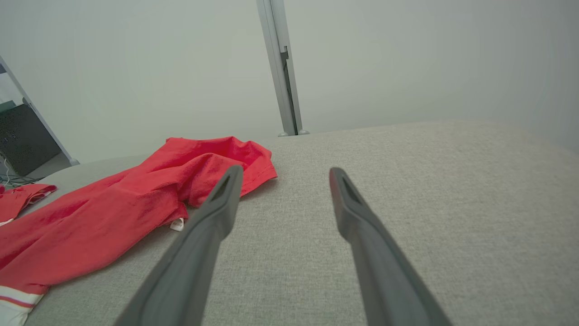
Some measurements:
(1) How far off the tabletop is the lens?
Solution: 182 mm
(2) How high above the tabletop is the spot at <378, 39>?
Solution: 102 mm
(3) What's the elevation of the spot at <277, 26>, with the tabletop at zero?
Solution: 172 mm
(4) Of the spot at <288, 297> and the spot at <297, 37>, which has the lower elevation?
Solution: The spot at <288, 297>
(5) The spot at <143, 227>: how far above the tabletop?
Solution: 28 mm
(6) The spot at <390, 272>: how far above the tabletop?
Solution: 119 mm
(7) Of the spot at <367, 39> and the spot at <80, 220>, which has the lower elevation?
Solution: The spot at <80, 220>
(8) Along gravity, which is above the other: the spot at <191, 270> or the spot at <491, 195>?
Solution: The spot at <191, 270>
